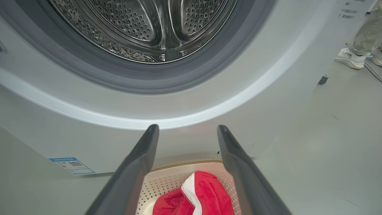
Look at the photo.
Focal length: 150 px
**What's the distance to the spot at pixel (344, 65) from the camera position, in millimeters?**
That's 927 millimeters.

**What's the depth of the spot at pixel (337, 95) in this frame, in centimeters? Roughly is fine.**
Around 71 centimeters.

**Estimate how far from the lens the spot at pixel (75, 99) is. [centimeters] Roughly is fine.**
24 centimeters from the camera.

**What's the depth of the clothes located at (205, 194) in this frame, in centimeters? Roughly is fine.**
Roughly 30 centimeters.

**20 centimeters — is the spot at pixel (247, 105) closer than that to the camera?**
no

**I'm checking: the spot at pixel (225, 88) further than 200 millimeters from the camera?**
yes

